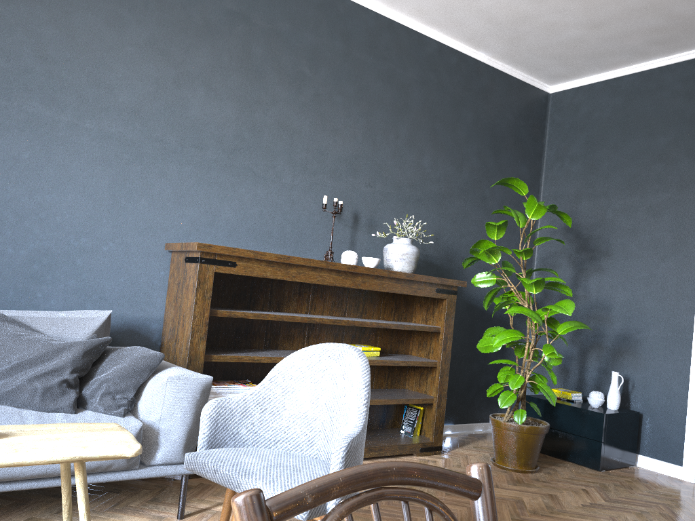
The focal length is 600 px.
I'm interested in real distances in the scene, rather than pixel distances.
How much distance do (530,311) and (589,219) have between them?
148 cm

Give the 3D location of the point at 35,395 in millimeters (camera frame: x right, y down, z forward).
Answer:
(-1193, 479, 2302)

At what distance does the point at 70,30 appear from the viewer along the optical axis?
3.00m

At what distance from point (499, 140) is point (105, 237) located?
320cm

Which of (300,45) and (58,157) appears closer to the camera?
(58,157)

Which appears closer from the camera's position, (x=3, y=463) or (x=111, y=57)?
(x=3, y=463)

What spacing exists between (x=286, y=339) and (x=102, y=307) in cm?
111

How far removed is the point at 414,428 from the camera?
405 cm

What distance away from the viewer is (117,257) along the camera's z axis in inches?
125

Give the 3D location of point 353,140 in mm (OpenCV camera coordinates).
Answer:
(39, -871, 4048)

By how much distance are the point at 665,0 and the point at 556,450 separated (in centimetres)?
303

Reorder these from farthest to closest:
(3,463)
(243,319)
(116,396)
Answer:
1. (243,319)
2. (116,396)
3. (3,463)

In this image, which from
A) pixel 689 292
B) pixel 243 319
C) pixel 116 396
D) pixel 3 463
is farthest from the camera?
pixel 689 292

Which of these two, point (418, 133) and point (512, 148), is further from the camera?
point (512, 148)

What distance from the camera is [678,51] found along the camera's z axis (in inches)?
171

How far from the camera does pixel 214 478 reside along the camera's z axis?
191cm

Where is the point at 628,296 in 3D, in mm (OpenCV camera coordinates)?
(2111, 195, 4515)

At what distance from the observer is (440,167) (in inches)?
178

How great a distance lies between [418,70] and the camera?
14.4 ft

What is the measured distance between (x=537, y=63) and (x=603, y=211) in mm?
1297

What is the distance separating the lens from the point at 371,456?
3.67 metres

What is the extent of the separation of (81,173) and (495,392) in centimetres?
285

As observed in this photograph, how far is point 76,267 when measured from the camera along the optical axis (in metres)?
3.05
